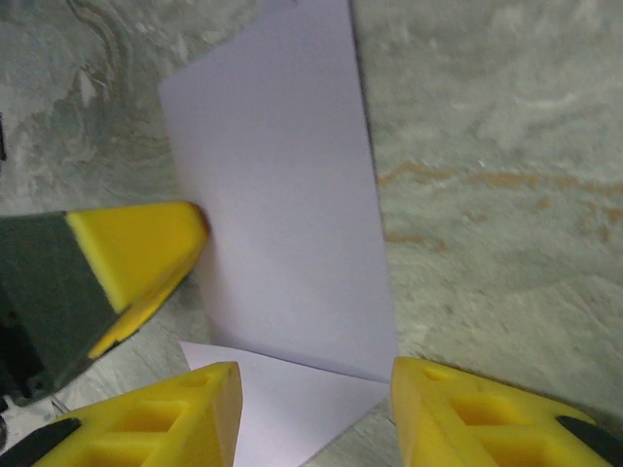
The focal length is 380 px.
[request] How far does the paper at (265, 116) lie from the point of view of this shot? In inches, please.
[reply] 4.5 inches
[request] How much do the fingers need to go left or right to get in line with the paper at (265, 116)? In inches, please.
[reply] 0.6 inches to the left
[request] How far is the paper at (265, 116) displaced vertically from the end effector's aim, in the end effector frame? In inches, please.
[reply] 2.2 inches up
